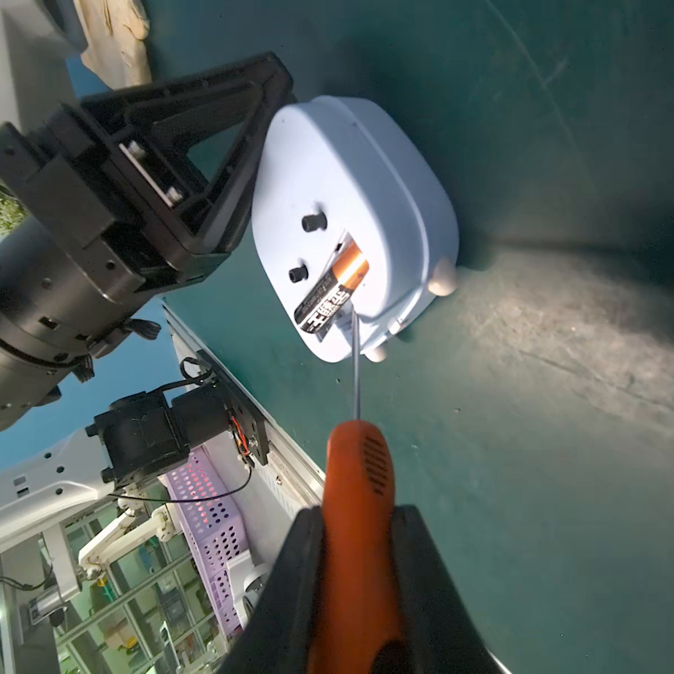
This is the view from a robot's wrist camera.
the pale blue rounded alarm width (mm):
88
distance from camera to the pale blue rounded alarm (mm):
129
